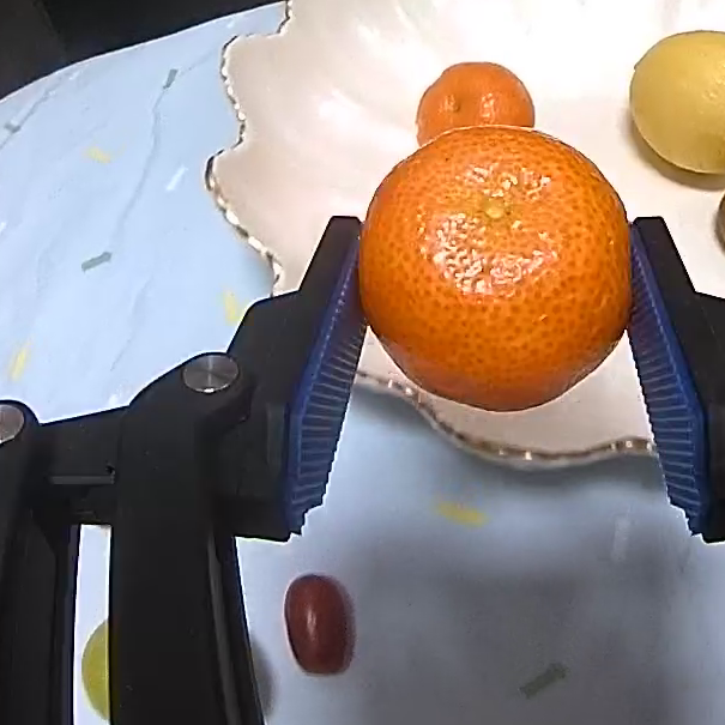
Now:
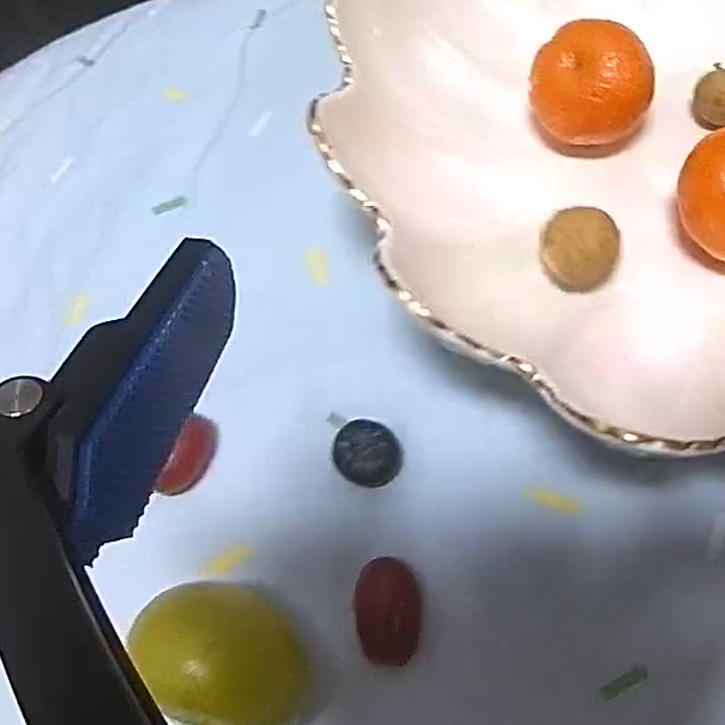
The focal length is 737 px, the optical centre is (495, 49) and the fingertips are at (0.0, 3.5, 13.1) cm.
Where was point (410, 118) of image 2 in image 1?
[306, 165]
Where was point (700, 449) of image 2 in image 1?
[571, 459]
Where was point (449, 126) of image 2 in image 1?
[345, 170]
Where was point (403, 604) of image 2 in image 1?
[330, 616]
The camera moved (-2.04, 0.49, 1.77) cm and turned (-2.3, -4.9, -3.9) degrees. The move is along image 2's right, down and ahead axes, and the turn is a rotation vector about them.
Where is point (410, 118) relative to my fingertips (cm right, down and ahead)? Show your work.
In image 1: (306, 165)
Lens distortion: too large to triangulate
Depth by eye ≈ 25.7 cm
Right of the camera = (x − centre x) × depth ÷ focal length = (410 − 495) × 25.7 ÷ 737 = -3.0 cm
Down from the camera = (y − centre y) × depth ÷ focal length = (118 − 49) × 25.7 ÷ 737 = 2.4 cm
Offset = (right, down, depth) − fingertips = (-3.0, 2.4, 25.7) − (0.0, 3.5, 13.1) = (-3.0, -1.1, 12.6) cm
Between the fingers? no
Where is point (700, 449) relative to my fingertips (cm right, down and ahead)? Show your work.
In image 1: (571, 459)
Lens distortion: too large to triangulate
Depth by eye ≈ 13.9 cm
Right of the camera ≈ 4.5 cm
Down from the camera ≈ 8.7 cm
Offset = (right, down, depth) − fingertips = (4.5, 8.7, 13.9) − (0.0, 3.5, 13.1) = (4.5, 5.2, 0.8) cm
Between the fingers? no
